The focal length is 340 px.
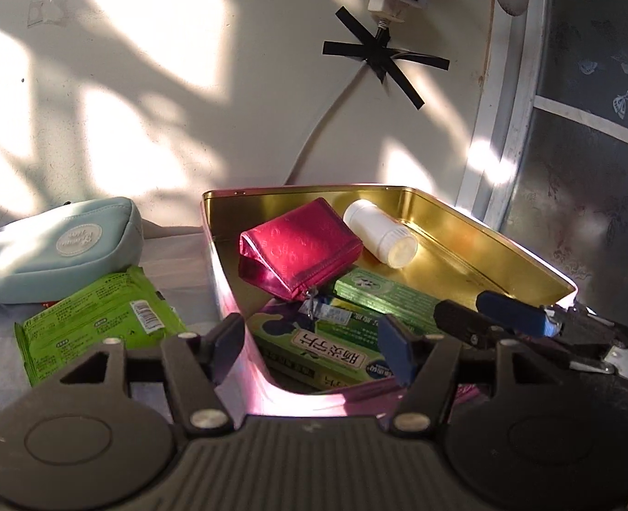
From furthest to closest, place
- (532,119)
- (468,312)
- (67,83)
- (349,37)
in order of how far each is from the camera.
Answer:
1. (532,119)
2. (349,37)
3. (67,83)
4. (468,312)

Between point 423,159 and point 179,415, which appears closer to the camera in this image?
point 179,415

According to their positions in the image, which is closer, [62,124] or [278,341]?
[278,341]

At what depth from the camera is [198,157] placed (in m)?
0.40

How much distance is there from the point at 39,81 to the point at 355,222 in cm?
43.3

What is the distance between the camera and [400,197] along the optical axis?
0.50 m

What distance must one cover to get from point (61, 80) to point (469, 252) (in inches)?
21.24

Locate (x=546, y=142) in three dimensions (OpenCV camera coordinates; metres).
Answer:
(0.419, -0.197, 0.491)

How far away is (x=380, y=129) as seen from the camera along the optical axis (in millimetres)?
491

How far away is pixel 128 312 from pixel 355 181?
0.39 m

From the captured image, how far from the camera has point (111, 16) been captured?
0.26 meters

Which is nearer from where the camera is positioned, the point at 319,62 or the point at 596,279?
the point at 319,62

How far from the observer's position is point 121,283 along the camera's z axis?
0.23 metres

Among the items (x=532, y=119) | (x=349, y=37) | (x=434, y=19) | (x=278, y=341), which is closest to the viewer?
(x=278, y=341)

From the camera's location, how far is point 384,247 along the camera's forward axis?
15.17 inches

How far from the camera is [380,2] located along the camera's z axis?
1.162 ft

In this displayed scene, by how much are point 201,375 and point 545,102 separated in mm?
664

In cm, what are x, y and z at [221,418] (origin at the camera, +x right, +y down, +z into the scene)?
(-1.9, 3.3, 6.3)

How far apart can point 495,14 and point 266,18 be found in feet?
1.44

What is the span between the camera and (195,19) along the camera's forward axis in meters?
0.31

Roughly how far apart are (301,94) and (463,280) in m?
0.31

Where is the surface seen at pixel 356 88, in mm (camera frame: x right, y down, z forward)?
(61, -233, 440)

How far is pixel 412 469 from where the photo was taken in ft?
0.16
